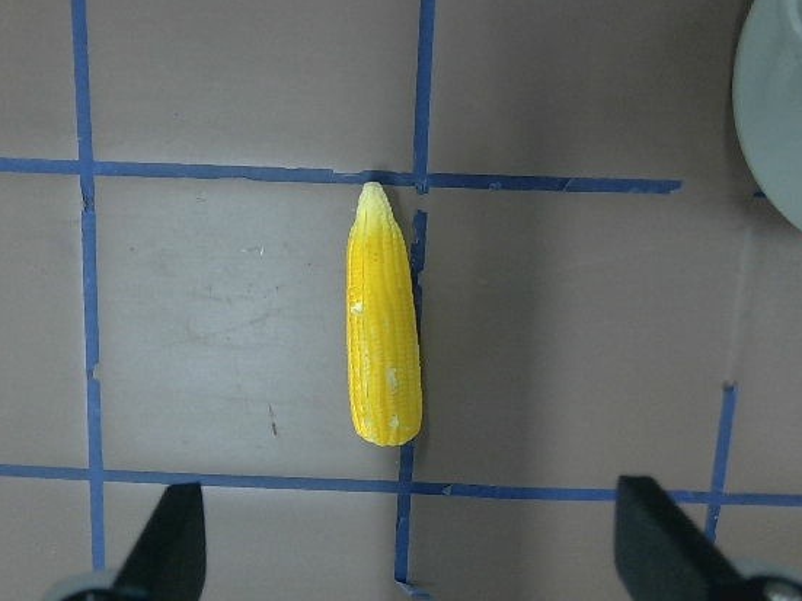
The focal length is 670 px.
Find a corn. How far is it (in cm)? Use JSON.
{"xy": [384, 383], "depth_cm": 45.4}
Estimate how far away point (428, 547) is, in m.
0.533
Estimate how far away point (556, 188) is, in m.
0.478
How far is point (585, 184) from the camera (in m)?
0.477
